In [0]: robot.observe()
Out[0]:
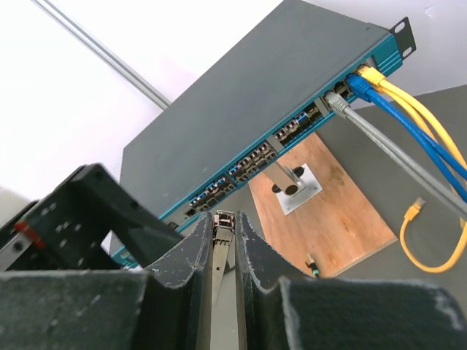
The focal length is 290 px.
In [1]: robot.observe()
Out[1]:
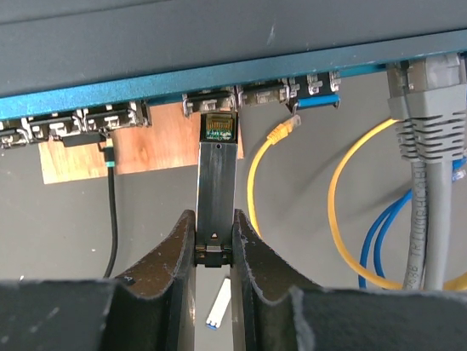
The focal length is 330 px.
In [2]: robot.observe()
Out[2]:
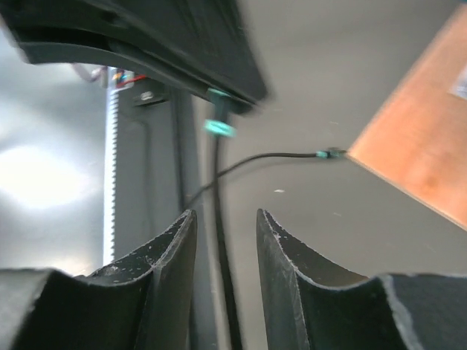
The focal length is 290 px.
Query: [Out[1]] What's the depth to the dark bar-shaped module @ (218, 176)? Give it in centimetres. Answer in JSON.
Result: {"value_cm": 12.3}
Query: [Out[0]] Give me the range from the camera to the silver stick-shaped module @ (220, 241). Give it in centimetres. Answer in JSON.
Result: {"value_cm": 14.5}
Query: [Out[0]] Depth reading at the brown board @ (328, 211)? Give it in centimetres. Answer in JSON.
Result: {"value_cm": 56.2}
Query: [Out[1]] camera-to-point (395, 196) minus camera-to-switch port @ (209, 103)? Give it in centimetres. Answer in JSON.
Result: {"value_cm": 29.9}
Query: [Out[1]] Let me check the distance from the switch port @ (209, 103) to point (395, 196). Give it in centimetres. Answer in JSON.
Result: {"value_cm": 35.8}
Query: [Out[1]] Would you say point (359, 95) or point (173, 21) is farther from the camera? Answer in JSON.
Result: {"value": "point (359, 95)"}
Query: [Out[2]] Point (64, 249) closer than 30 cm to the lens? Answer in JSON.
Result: {"value": false}
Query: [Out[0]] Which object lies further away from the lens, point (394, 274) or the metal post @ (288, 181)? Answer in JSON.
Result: {"value": "metal post @ (288, 181)"}
